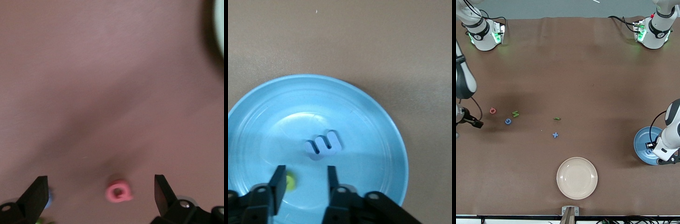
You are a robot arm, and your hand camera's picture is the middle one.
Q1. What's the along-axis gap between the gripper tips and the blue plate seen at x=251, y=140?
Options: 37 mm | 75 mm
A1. 37 mm

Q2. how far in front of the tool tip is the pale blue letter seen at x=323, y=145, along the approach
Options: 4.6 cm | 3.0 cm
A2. 3.0 cm

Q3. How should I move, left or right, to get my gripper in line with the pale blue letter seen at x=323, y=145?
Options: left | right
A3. right

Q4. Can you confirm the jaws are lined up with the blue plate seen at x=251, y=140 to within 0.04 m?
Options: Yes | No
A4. No

